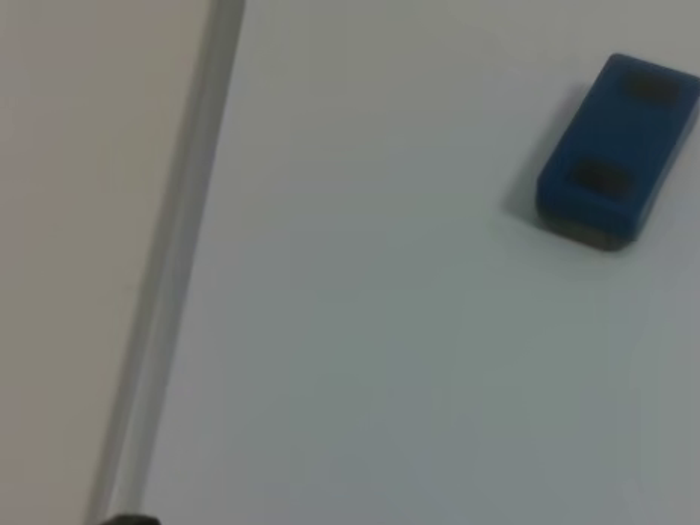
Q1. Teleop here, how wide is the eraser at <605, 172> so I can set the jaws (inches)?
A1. 1.8 inches

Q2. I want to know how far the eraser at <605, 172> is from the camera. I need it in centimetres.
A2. 38.1 centimetres

